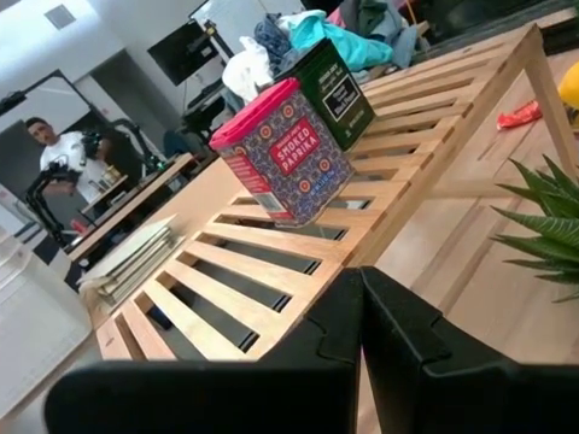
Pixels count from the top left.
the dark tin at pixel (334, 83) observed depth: 325 mm.
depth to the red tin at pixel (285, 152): 263 mm.
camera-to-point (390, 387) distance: 72 mm.
